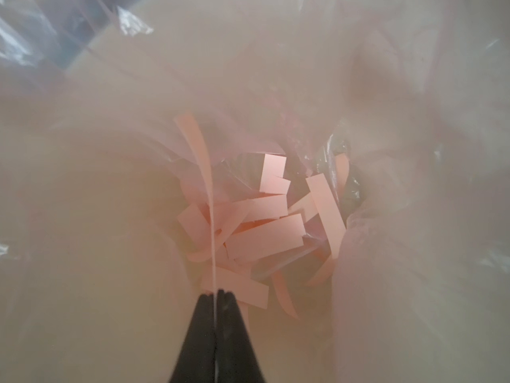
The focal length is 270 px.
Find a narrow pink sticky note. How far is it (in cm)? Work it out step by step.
Location: (277, 236)
Edge pixels: (227, 251), (304, 228)
Apparent size = √((304 - 227)² + (251 - 228)²) = 80 px
True size ≈ 7.5 cm
Distance = focal length · true size / apparent size = 270 · 7.5 / 80 = 25.3 cm
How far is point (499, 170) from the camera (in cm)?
11.3
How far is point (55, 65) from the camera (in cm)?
9.1
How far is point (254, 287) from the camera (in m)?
0.25
